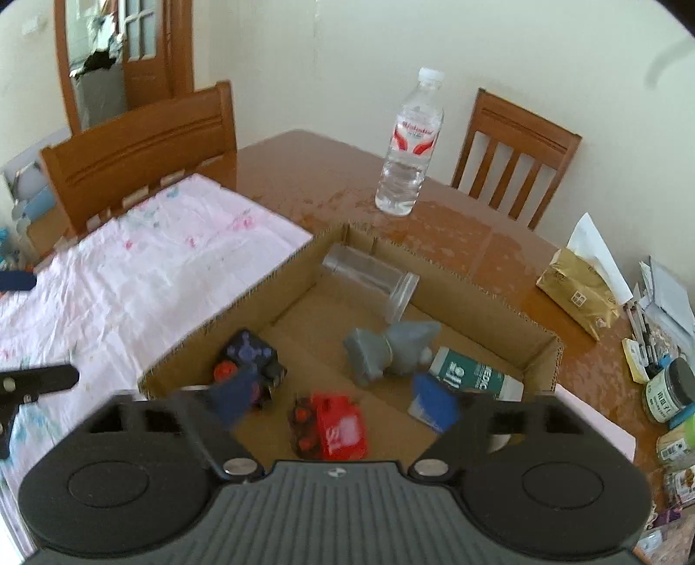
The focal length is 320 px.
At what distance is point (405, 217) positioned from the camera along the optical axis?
0.474 metres

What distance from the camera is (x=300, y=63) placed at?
1.177m

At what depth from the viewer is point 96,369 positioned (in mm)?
251

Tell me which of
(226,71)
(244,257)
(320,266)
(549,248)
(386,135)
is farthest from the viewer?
(226,71)

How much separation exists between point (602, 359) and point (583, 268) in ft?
0.433

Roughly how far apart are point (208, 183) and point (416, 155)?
32.5 cm

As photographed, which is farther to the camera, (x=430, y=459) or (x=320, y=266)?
(x=320, y=266)

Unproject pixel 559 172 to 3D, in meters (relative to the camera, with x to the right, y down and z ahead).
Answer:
(0.742, -0.423, 0.837)

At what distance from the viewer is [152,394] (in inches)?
7.15

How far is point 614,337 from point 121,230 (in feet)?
2.493

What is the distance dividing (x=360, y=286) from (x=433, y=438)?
15.6 cm

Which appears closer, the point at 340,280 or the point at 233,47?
the point at 340,280

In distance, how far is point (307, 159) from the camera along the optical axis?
566mm

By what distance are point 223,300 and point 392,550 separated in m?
0.322

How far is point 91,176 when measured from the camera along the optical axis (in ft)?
1.317

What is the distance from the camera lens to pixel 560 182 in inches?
35.44

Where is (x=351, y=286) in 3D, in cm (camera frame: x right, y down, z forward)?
(1.3, -1.2, 31.9)

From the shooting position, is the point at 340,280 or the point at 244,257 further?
the point at 244,257

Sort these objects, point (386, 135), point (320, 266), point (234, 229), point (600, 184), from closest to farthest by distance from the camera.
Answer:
point (320, 266) → point (234, 229) → point (600, 184) → point (386, 135)

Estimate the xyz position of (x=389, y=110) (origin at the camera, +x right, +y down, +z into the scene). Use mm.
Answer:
(207, -750, 1124)

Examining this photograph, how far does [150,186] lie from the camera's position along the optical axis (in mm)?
513

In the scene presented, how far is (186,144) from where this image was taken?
0.521m

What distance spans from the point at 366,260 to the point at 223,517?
0.909 ft
